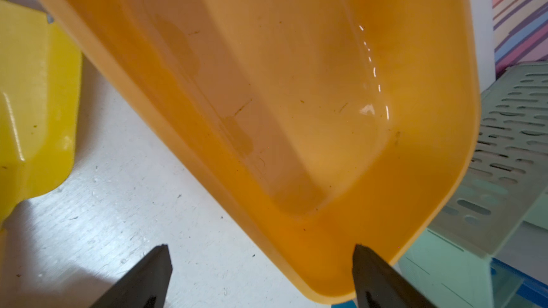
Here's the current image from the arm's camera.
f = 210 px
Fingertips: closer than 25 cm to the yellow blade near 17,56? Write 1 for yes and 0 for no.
1
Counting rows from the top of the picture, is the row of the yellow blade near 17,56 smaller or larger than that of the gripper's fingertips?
Smaller
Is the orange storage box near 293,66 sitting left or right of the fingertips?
Right!
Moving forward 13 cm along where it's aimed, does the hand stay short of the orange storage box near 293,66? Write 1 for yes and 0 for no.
0
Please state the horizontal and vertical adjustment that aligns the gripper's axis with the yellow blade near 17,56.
10.6 cm left, 7.6 cm up
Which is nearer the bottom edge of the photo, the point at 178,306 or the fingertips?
The point at 178,306
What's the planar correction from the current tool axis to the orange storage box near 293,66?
2.4 cm right, 6.3 cm up
